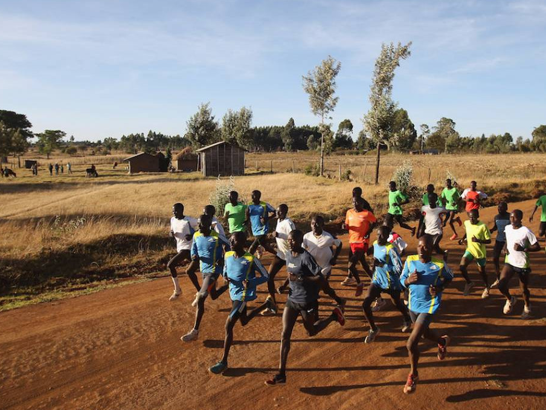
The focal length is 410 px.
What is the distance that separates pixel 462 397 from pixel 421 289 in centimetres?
134

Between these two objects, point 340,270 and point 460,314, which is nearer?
point 460,314

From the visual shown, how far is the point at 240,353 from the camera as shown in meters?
6.16

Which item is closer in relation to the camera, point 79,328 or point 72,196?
point 79,328

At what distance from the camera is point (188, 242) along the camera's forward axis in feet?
26.4

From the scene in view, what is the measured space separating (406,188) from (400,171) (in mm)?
1024

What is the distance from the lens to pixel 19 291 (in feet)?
31.3

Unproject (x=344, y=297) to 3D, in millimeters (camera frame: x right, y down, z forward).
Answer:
(1427, 1837, 8265)

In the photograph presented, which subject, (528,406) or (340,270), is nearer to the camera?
(528,406)

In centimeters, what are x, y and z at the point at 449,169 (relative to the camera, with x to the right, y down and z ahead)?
(1879, -382, 4420)

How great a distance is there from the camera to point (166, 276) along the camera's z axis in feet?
33.9

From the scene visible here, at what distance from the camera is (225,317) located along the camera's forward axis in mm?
7425

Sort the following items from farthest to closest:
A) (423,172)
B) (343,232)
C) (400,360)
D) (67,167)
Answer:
1. (67,167)
2. (423,172)
3. (343,232)
4. (400,360)

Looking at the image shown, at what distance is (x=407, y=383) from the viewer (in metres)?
5.15

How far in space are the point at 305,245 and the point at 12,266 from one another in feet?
25.7

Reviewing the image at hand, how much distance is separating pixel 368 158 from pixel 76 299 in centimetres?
6633

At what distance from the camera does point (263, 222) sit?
883 centimetres

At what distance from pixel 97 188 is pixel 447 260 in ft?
88.9

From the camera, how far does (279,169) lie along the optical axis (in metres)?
49.8

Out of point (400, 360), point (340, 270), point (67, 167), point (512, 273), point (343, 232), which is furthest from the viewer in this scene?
point (67, 167)

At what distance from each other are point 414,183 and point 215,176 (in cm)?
2075

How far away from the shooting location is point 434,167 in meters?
49.0

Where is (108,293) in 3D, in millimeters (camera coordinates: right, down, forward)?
(-3648, 1960, 9127)
